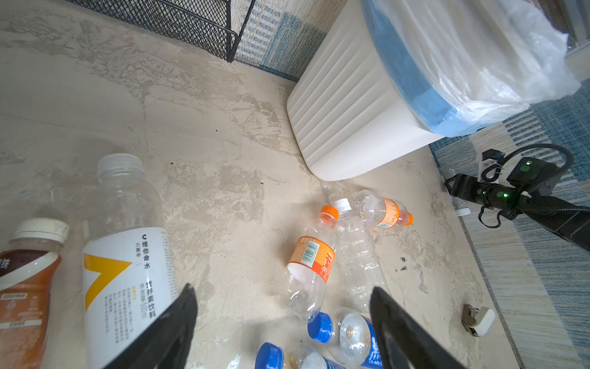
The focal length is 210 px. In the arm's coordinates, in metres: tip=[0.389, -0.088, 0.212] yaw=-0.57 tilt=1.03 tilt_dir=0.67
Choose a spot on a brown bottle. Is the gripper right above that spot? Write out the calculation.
Brown bottle: at (40, 244)
Where the gripper would land: (202, 295)
Gap right in the picture ≈ -0.146 m
Gap up in the picture ≈ 0.037 m
Picture right, in the arm's axes = (cos(yaw), sin(yaw)) = (cos(-0.57), sin(-0.57)) = (0.842, -0.540)
Picture up, in the arm's axes = (-sin(yaw), cos(yaw)) = (0.540, 0.842)
Move = gap right × picture right + gap up × picture up = -0.146 × (0.842, -0.540) + 0.037 × (0.540, 0.842) = (-0.103, 0.110) m
New position = tip + move = (0.389, -0.088) + (-0.103, 0.110) = (0.286, 0.022) m
Distance to move = √((-0.103)² + 0.110²) = 0.151 m
Lined up (within 0.02 m)? 0.151 ≥ 0.02, so no
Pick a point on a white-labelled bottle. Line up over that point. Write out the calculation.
White-labelled bottle: at (127, 272)
Where the gripper would land: (202, 295)
Gap right in the picture ≈ -0.073 m
Gap up in the picture ≈ 0.016 m
Picture right, in the arm's axes = (cos(yaw), sin(yaw)) = (cos(-0.57), sin(-0.57)) = (0.842, -0.540)
Picture up, in the arm's axes = (-sin(yaw), cos(yaw)) = (0.540, 0.842)
Move = gap right × picture right + gap up × picture up = -0.073 × (0.842, -0.540) + 0.016 × (0.540, 0.842) = (-0.053, 0.053) m
New position = tip + move = (0.389, -0.088) + (-0.053, 0.053) = (0.336, -0.035) m
Distance to move = √((-0.053)² + 0.053²) = 0.075 m
Lined up to begin with (within 0.02 m)? 0.075 ≥ 0.02, so no
